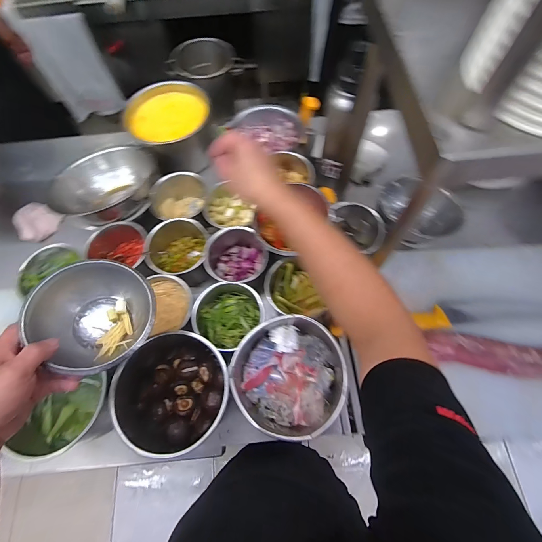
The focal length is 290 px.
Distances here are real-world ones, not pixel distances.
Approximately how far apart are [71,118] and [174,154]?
1.279 m

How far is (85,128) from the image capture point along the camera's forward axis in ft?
5.181

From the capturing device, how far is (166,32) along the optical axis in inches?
51.08

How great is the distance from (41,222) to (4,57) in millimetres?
677

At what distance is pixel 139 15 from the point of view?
1214mm

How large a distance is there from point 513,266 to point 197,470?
1269 mm

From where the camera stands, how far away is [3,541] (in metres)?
1.069

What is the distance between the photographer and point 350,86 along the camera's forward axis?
0.471 metres

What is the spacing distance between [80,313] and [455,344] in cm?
60.7

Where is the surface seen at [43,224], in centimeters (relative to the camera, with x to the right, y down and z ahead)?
(-52.3, -10.7, 67.2)

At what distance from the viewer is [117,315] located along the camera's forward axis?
430 millimetres

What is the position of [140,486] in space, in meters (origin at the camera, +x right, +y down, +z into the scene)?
(-0.513, 0.849, 1.151)

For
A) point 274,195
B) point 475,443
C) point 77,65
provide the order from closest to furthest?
point 475,443, point 274,195, point 77,65

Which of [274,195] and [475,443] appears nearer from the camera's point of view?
[475,443]

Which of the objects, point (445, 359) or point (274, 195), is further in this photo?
point (445, 359)

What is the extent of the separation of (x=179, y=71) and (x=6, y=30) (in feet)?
1.831

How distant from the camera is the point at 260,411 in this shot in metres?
0.489

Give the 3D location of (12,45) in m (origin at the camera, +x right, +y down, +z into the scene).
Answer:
(-0.853, -0.746, 0.965)

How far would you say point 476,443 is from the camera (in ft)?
0.762

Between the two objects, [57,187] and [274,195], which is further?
[57,187]

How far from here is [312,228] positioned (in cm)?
35.9

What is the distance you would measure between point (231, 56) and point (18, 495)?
1.967 meters

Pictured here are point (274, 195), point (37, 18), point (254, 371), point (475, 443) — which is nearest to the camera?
point (475, 443)
